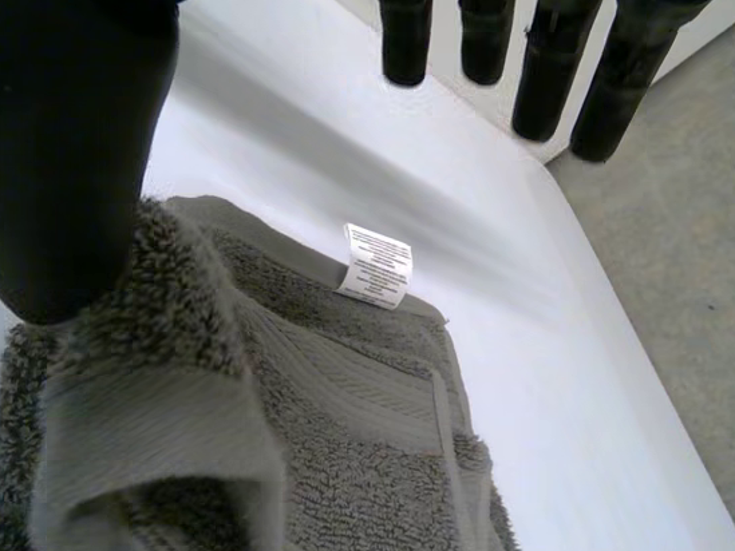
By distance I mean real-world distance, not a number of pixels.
From the point at column 348, row 27 to the point at column 617, row 464 it is 20.2 inches.
The vector from the point at column 292, row 74 to the point at column 321, row 217 has a length of 5.9 inches.
Between the point at column 348, row 27 and the point at column 617, row 464, the more distant from the lens is the point at column 348, row 27.
The segment joining the point at column 528, row 539 and the point at column 305, row 147 has a length of 11.4 inches.
Between the point at column 305, row 147 and the point at column 528, row 539, the lens is nearest to the point at column 528, row 539.
Comparing the point at column 3, row 321 with the point at column 292, row 74, the object at greater depth is the point at column 292, row 74.
